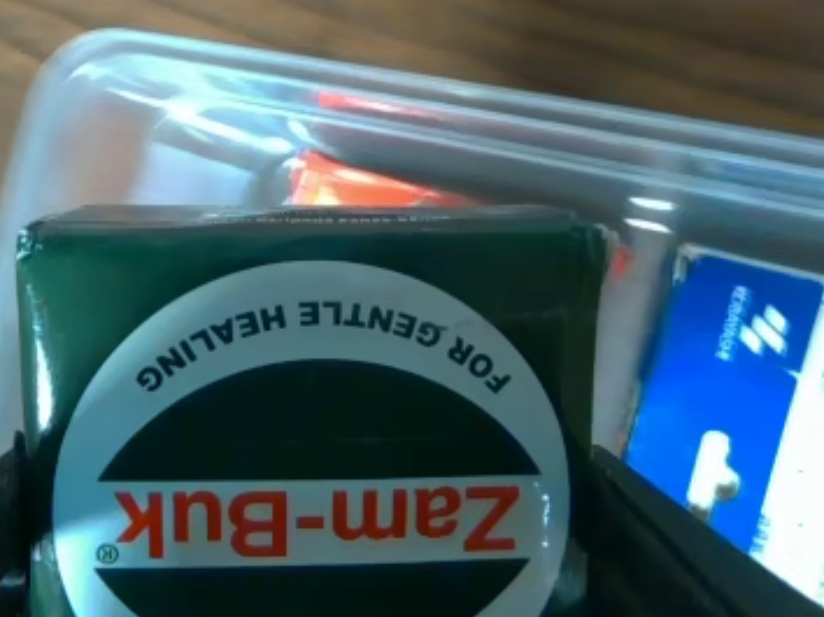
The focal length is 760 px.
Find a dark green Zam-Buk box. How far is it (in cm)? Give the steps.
Pixel: (310, 369)
Endpoints: (26, 428), (587, 428)
Span in pixels = 587 - 26 = 561 px
Actual span: about 5.9 cm
Depth = focal length * actual span / span in pixels = 760 * 5.9 / 561 = 8.0 cm
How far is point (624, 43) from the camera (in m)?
0.210
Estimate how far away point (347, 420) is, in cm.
7.7
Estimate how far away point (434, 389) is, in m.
0.077
